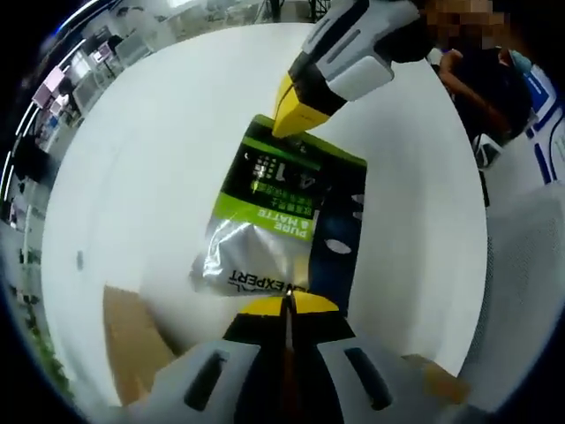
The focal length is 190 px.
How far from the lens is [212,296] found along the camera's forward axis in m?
0.139

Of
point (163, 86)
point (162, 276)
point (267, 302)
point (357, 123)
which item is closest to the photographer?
point (267, 302)

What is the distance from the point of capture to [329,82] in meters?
0.077

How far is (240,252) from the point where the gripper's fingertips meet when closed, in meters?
0.038

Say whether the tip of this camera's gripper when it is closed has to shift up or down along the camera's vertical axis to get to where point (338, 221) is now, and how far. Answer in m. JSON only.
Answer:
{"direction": "up", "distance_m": 0.042}

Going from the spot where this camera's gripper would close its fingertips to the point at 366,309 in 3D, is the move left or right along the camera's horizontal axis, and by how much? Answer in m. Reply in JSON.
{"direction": "right", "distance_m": 0.067}

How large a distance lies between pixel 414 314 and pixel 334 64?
199 mm

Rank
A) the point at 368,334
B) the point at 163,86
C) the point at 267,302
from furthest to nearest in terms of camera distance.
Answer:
the point at 163,86, the point at 368,334, the point at 267,302

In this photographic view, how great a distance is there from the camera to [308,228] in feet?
0.461

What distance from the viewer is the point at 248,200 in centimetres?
13.5

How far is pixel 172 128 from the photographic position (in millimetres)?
202

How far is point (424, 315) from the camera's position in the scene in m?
0.120

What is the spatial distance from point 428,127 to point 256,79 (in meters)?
0.250

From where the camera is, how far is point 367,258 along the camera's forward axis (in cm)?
14.2

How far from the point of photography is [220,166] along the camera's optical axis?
0.176 meters

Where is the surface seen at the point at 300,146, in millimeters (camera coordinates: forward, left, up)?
(152, -10, 55)

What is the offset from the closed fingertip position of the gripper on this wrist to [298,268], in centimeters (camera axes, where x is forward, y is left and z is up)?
(0.8, -1.0, 0.8)

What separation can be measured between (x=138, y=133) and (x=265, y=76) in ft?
0.735

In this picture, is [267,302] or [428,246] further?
[428,246]

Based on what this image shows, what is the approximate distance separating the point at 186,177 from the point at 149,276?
0.114 m

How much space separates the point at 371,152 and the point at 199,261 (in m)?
0.182

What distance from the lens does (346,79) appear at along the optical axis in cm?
7.2

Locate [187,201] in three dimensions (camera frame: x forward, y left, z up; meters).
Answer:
(0.167, 0.101, 0.009)

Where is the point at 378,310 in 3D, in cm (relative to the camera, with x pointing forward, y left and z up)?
(12.8, -7.5, -8.4)

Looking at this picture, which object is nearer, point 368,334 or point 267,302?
point 267,302

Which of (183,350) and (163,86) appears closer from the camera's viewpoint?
(183,350)

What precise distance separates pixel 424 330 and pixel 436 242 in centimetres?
8.9
